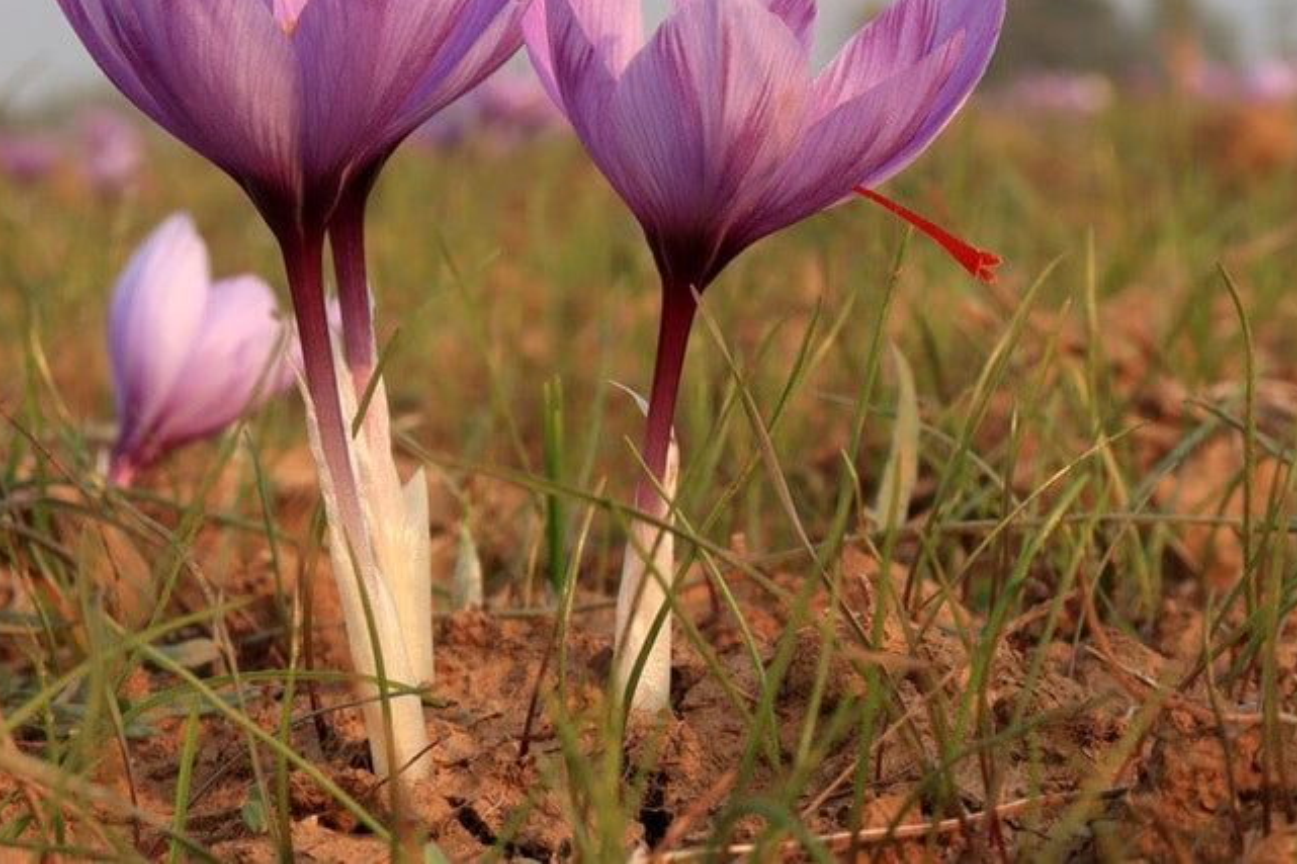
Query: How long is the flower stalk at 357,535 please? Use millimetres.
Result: 57 mm
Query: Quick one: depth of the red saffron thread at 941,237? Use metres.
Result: 0.259 m
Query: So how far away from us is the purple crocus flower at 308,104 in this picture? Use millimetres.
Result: 248 mm
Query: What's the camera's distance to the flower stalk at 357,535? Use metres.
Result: 0.262 m
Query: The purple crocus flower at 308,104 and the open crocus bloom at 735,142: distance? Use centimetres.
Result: 4.1 cm
